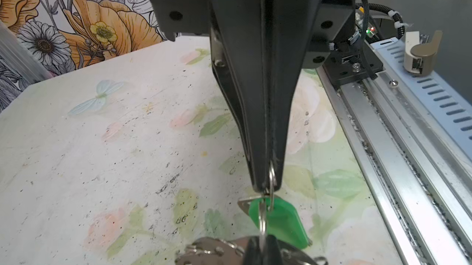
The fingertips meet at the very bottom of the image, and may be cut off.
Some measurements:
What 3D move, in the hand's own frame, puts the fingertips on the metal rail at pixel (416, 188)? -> right 139 millimeters; down 69 millimeters; forward 106 millimeters
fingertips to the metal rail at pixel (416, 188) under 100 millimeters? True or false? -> false
